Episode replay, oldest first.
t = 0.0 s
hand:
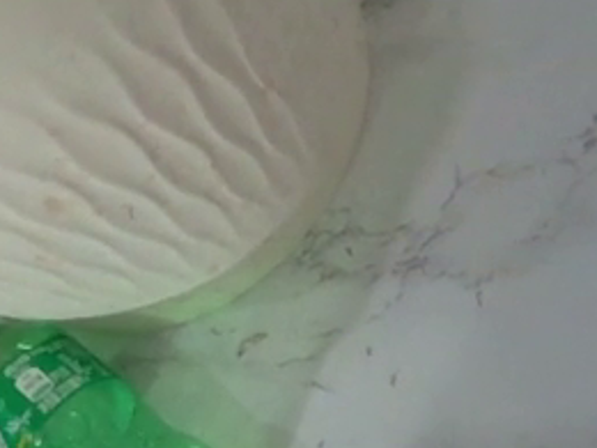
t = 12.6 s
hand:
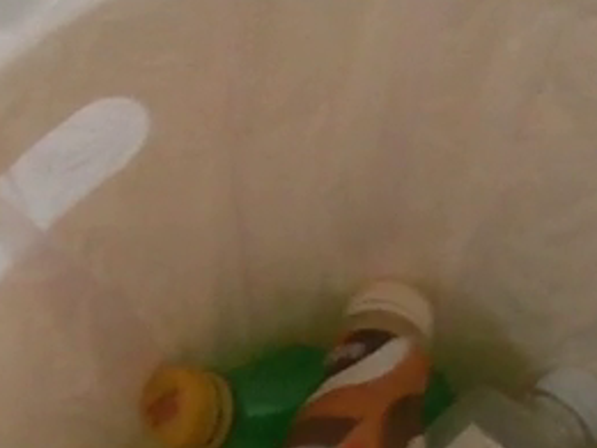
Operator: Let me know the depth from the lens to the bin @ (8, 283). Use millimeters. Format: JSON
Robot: {"answer_mm": 235}
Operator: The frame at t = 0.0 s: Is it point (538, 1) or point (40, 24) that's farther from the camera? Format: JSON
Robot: {"answer": "point (538, 1)"}
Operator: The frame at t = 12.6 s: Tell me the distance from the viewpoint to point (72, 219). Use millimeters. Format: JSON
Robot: {"answer_mm": 244}
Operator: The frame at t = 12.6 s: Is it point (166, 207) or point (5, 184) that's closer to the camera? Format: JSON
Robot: {"answer": "point (5, 184)"}
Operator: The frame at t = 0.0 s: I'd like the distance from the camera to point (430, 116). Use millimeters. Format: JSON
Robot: {"answer_mm": 376}
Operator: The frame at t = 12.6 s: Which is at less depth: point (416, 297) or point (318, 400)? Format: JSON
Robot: {"answer": "point (318, 400)"}
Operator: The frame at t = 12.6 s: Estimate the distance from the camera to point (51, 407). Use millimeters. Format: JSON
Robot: {"answer_mm": 269}
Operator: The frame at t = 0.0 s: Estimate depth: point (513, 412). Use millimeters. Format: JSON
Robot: {"answer_mm": 334}
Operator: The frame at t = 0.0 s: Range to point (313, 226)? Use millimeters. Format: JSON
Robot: {"answer_mm": 377}
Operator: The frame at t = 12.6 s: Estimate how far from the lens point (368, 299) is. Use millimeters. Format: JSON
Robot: {"answer_mm": 343}
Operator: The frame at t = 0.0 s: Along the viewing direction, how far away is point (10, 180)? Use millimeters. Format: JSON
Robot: {"answer_mm": 215}
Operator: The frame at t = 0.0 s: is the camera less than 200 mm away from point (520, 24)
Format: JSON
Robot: {"answer": false}
